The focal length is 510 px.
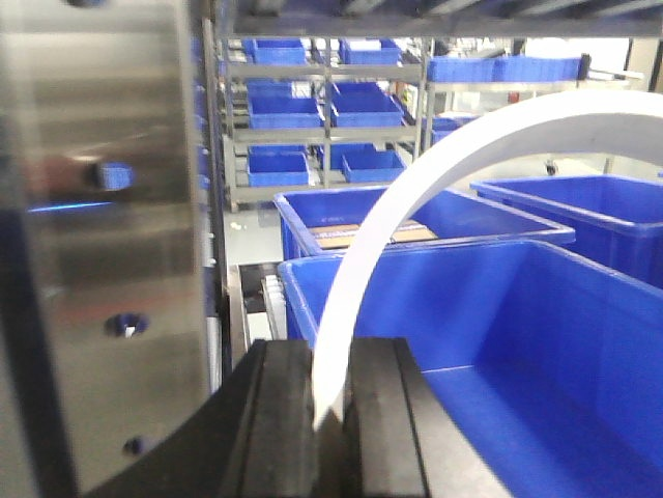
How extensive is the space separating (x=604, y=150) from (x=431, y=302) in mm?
510

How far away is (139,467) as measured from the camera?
7.6 cm

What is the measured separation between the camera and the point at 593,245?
801 mm

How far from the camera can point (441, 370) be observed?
66.8cm

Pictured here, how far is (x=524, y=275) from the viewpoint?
2.143 ft

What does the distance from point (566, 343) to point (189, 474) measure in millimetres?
601

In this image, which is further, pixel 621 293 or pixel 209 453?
pixel 621 293

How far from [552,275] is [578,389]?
0.420 ft

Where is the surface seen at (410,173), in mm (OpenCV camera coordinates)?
(20, -11, 114)

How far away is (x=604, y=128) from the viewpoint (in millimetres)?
124

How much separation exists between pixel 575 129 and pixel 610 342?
1.586 feet

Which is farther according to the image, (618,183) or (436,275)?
(618,183)

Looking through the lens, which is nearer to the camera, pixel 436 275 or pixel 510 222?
pixel 436 275

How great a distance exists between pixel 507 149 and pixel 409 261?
0.509 metres

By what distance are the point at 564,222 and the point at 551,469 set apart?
460mm

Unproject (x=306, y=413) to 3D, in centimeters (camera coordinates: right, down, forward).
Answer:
(-0.3, 3.3, 9.0)

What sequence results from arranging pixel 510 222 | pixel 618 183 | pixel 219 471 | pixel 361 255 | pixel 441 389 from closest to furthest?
1. pixel 219 471
2. pixel 361 255
3. pixel 441 389
4. pixel 510 222
5. pixel 618 183

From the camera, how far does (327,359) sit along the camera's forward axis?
0.349 ft

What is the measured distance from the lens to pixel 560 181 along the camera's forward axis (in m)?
1.092

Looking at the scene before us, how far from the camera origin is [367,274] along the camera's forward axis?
117mm

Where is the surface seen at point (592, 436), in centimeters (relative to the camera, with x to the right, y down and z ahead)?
(27.3, 21.4, 52.2)

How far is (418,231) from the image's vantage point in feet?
2.999

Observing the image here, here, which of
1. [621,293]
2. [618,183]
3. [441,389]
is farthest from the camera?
[618,183]
